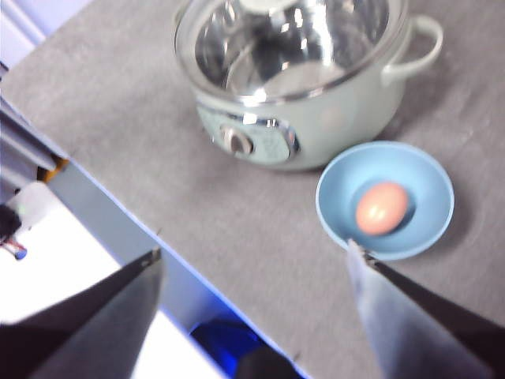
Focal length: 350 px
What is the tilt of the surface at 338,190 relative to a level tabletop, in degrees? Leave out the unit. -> 64
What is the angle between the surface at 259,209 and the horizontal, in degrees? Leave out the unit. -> 0
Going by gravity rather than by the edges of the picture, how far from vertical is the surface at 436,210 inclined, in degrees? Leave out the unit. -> 28
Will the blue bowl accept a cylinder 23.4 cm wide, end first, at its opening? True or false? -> false
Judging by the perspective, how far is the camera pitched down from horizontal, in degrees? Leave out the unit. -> 58
